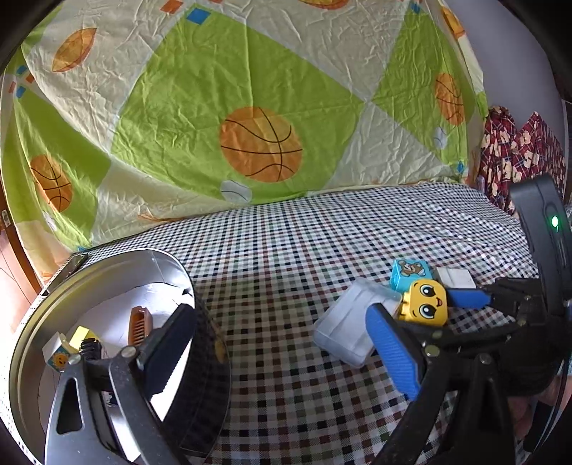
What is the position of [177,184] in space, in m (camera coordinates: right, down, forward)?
(-0.208, -0.122, 0.400)

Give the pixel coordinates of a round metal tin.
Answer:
[32,343]

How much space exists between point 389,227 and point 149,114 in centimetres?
47.1

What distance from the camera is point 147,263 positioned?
9.07 inches

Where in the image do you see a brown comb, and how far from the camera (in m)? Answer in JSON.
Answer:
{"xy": [139, 322], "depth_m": 0.184}

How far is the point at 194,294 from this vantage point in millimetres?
143

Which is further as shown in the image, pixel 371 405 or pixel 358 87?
pixel 358 87

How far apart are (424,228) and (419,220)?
3.1cm

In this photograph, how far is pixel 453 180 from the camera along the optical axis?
471 mm

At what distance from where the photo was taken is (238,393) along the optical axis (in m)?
0.140

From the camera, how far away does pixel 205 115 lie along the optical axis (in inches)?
12.92

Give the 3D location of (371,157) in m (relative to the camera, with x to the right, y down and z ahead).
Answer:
(0.209, -0.197, 0.436)

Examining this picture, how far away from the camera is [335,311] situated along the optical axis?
0.573ft

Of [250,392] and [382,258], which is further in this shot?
[382,258]

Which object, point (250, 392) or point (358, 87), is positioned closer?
point (250, 392)

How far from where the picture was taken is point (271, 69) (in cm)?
30.5

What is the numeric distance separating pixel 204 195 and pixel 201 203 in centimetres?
2.1

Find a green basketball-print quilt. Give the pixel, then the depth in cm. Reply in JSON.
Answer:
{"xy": [250, 107], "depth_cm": 33.7}

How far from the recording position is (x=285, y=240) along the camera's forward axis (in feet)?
1.083

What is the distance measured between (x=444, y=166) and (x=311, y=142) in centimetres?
41.1
